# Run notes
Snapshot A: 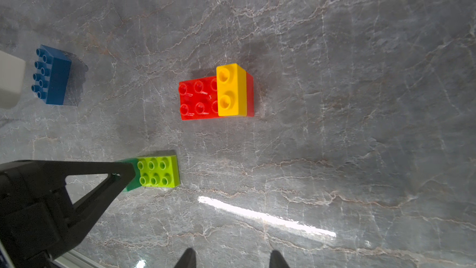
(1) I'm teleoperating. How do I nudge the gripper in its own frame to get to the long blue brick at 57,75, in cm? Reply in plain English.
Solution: 23.5 cm left, 7.0 cm up and 20.0 cm forward in the gripper frame.
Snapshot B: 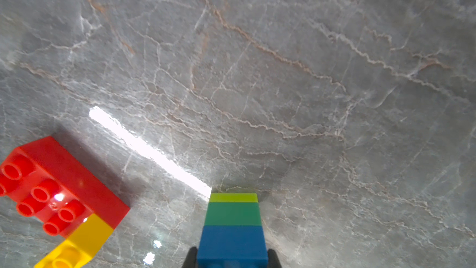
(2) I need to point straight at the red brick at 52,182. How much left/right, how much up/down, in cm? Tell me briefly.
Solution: 10.0 cm left and 3.1 cm up, roughly.
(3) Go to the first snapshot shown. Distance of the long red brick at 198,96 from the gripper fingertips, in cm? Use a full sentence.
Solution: The fingertips are 11.9 cm from the long red brick at 198,96.
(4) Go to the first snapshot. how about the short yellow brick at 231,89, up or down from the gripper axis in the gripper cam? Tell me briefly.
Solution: That's a move up.
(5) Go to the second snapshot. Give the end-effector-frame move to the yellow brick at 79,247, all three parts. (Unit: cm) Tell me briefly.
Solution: Travel 7.9 cm left, 0.6 cm up and 0.2 cm forward.
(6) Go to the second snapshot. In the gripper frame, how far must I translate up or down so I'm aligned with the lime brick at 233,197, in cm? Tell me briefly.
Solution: Moving 1.3 cm up aligns it.
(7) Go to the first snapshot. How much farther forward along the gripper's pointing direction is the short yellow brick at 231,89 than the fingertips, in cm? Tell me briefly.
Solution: I'd say 6.8 cm.
